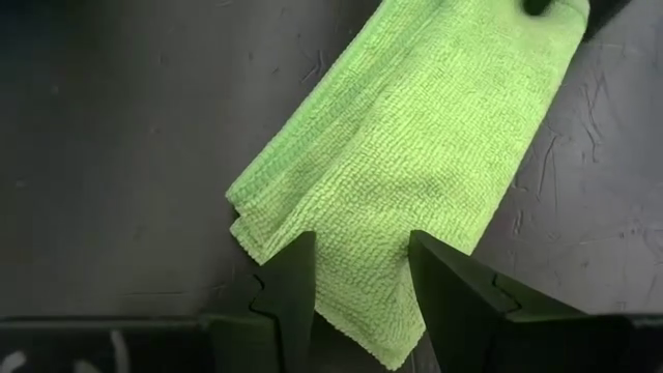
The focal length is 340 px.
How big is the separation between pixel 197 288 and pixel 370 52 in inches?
4.90

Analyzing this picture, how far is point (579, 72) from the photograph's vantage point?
0.207 m

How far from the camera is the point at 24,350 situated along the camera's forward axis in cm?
3.6

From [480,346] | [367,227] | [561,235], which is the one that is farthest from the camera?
[561,235]

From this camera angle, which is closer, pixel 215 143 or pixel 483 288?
pixel 483 288

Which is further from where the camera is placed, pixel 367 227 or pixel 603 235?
pixel 603 235

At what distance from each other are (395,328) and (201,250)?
3.18 inches

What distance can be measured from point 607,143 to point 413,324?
0.567ft

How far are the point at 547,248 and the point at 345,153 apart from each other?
4.83 inches

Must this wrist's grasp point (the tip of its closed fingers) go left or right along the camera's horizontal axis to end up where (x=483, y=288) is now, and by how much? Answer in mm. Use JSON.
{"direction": "right", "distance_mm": 20}

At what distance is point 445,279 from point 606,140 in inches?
7.38

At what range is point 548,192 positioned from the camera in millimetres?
179

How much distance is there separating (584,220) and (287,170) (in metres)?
0.163

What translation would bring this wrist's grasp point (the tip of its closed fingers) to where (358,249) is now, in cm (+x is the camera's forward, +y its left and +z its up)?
(0.8, 0.1, -0.2)

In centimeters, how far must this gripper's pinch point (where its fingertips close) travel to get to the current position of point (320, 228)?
1.8

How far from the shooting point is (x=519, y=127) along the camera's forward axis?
0.471 ft

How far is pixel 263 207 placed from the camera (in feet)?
0.425

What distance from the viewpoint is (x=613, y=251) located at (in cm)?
17.9

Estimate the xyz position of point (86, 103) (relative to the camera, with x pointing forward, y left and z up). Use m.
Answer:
(0.140, 0.104, 0.036)

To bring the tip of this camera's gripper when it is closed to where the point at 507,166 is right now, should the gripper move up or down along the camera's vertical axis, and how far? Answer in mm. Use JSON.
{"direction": "up", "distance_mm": 29}

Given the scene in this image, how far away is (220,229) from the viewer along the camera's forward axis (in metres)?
0.139

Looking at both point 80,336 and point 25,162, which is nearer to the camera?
point 80,336

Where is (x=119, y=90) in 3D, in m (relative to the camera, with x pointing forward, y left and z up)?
(0.144, 0.093, 0.043)

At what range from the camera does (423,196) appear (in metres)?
0.125

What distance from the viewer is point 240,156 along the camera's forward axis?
0.484 feet

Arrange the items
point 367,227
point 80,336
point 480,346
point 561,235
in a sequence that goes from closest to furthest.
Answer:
point 80,336 < point 480,346 < point 367,227 < point 561,235

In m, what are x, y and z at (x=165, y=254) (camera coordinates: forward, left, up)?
(0.132, 0.067, -0.026)
